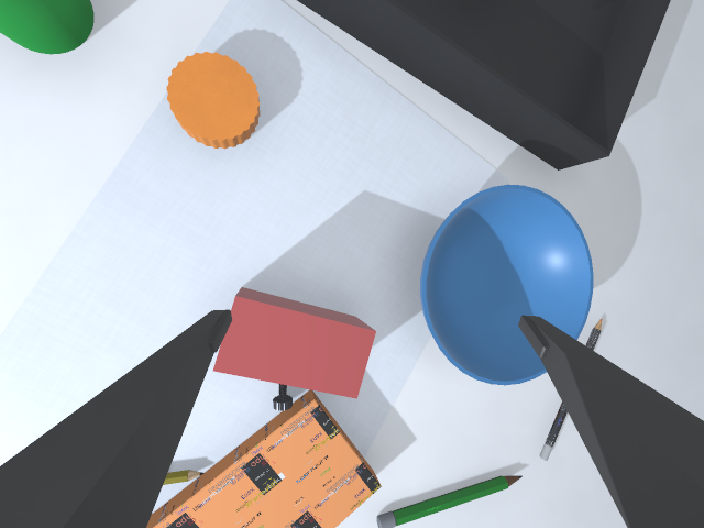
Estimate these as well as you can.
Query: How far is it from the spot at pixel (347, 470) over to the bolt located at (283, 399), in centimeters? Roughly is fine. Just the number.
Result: 7
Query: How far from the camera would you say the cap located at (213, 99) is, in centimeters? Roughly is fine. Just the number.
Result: 22
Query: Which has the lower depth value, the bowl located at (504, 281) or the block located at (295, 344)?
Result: block
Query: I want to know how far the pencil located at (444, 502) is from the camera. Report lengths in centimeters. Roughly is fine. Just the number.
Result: 29
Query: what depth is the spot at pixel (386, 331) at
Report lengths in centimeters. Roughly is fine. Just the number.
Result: 28
